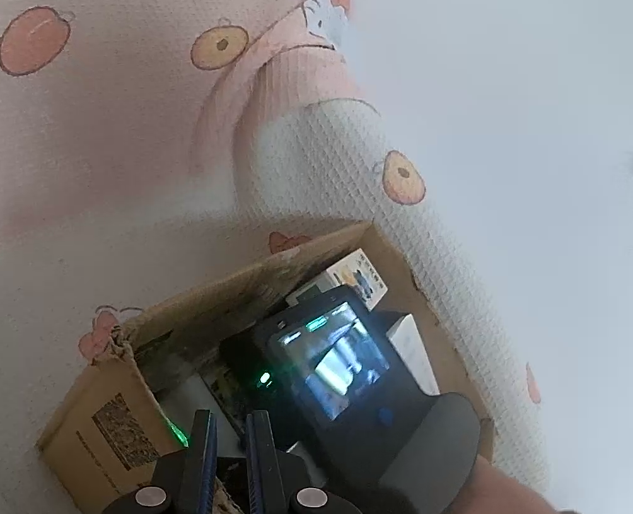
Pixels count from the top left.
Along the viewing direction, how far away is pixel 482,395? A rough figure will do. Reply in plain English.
The distance from the camera to pixel 482,395 is 350 millimetres.

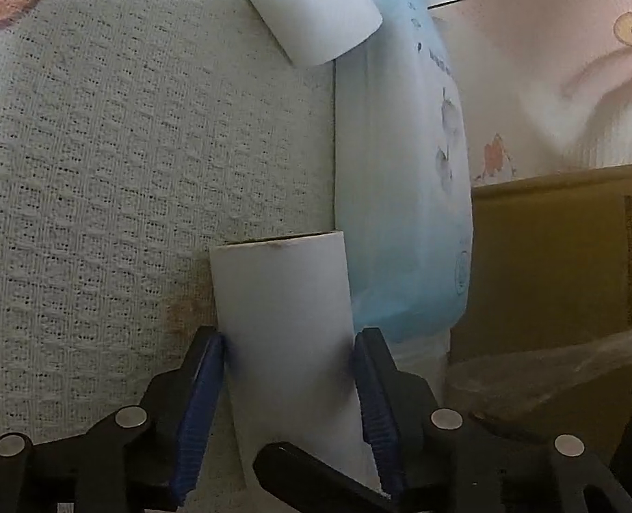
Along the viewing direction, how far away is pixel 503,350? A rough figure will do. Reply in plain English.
The distance from the camera to pixel 503,350 is 239 millimetres.

